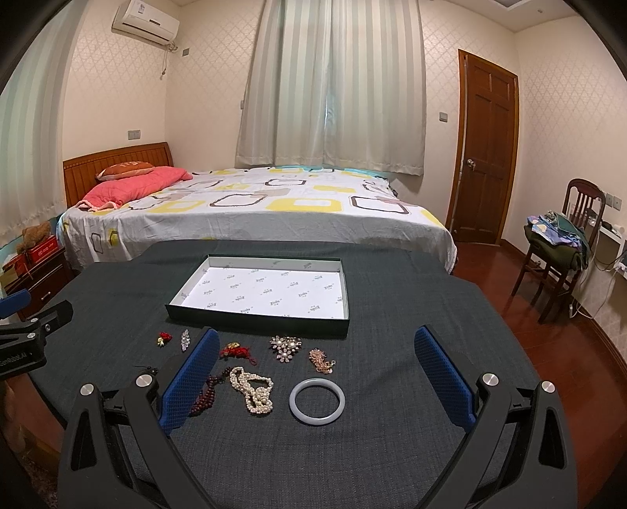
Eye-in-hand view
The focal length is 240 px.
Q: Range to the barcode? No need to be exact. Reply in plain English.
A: The camera can't see the barcode from here.
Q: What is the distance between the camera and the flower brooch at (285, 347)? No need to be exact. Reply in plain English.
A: Around 34 centimeters.
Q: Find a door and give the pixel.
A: (486, 156)
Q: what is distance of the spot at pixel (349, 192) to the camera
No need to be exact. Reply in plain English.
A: Approximately 111 centimeters.
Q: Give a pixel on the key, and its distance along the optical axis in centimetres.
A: I can't see the key here.
